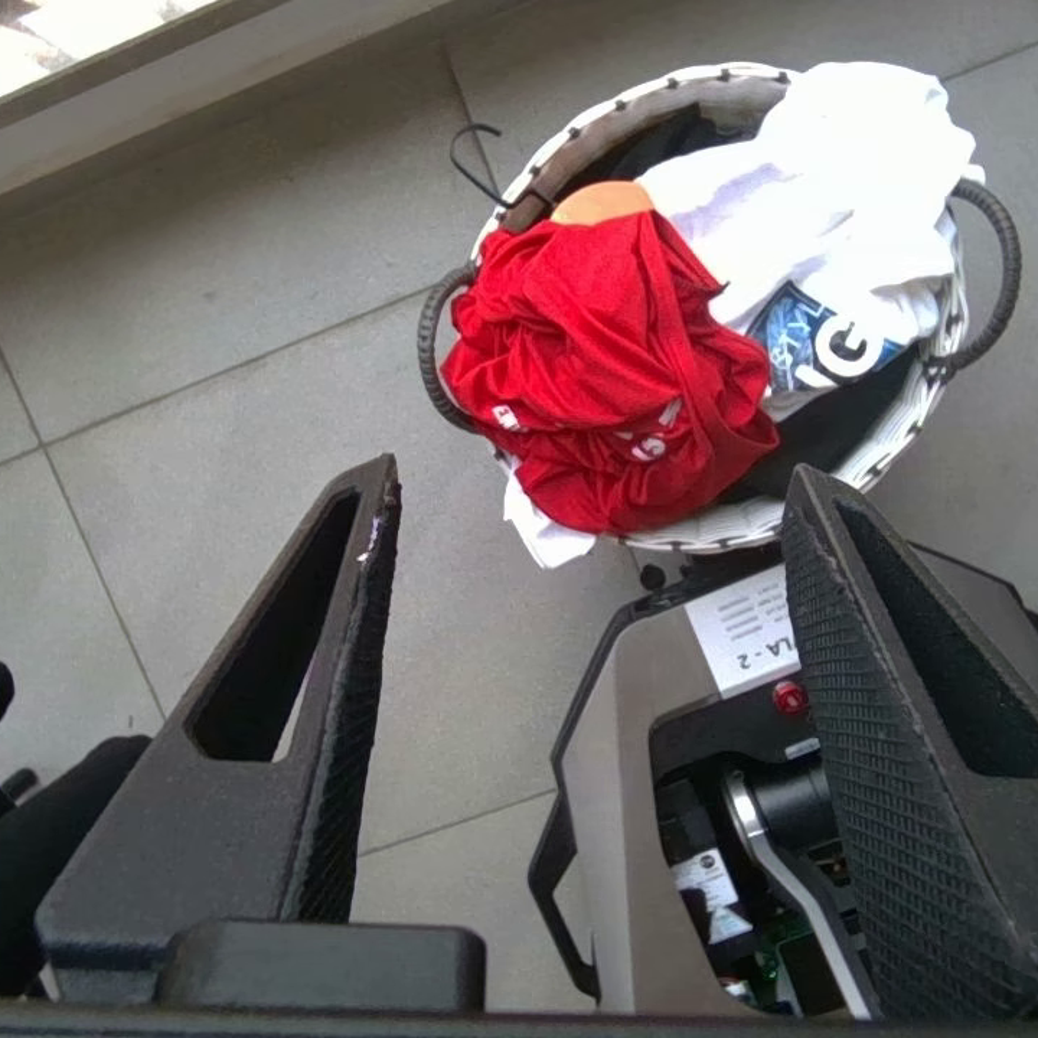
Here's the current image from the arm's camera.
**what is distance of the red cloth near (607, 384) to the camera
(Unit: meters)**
0.66 m

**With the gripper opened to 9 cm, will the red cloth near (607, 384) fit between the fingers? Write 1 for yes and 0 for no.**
0

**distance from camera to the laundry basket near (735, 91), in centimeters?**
76 cm

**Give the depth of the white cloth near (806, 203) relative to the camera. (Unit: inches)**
29 in

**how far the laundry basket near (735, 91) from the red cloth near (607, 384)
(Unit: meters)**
0.30 m

